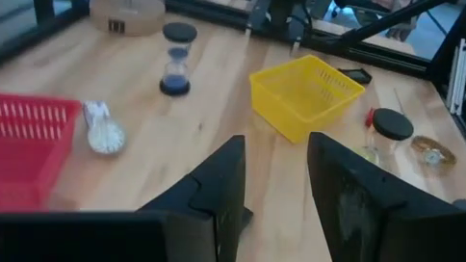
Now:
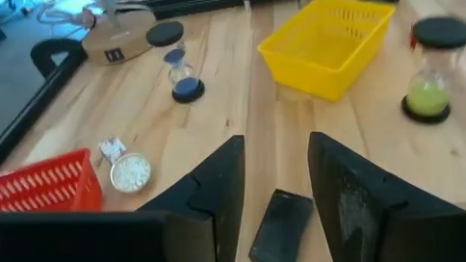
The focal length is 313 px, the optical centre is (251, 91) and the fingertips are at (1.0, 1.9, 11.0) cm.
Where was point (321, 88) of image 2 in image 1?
[287, 128]
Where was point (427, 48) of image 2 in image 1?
[376, 131]
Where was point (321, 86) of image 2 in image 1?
[288, 127]
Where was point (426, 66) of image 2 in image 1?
[371, 144]
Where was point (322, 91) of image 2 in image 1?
[286, 132]
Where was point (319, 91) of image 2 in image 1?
[284, 130]
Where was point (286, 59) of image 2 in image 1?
[269, 94]
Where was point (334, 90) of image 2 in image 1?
[297, 134]
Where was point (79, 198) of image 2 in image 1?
[60, 142]
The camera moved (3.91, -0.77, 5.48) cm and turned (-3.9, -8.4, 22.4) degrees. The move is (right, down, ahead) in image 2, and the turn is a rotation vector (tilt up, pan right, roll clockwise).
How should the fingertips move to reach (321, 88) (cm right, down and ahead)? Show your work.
Match in image 1: (287, 128)
Lens distortion: small
Corrected for the turn = (287, 128) rotated by (3.9, 8.4, -22.4) degrees = (341, 82)
Shift in x = 341 - 321 = 20 px
Pixels from centre = 341 - 251 = 90 px
Depth = (focal length × move right - pixels from centre × move ahead) / shift = (313 × 3.91 - 90 × 5.48) / 20 = (1223.83 - 493.2) / 20 = 730.63 / 20 = 36.5 cm
Right of the camera = (x - centre x) × depth / focal length = (321 - 251) × 36.5 / 313 = 8.2 cm
Down from the camera = (y - centre y) × depth / focal length = (88 - 91) × 36.5 / 313 = -0.3 cm
Offset = (right, down, depth) - fingertips = (8.2, -0.3, 36.5) - (1.0, 1.9, 11.0) = (7.2, -2.2, 25.5) cm
Between the fingers? no
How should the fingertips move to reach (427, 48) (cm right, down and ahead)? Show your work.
Match in image 1: (376, 131)
Lens distortion: small
Corrected for the turn = (376, 131) rotated by (3.9, 8.4, -22.4) degrees = (434, 49)
Shift in x = 434 - 427 = 7 px, too small to triangulate
Depth by eye ≈ 26.9 cm
Right of the camera ≈ 15.3 cm
Down from the camera ≈ -3.7 cm
Offset = (right, down, depth) - fingertips = (15.3, -3.7, 26.9) - (1.0, 1.9, 11.0) = (14.3, -5.6, 15.9) cm
Between the fingers? no
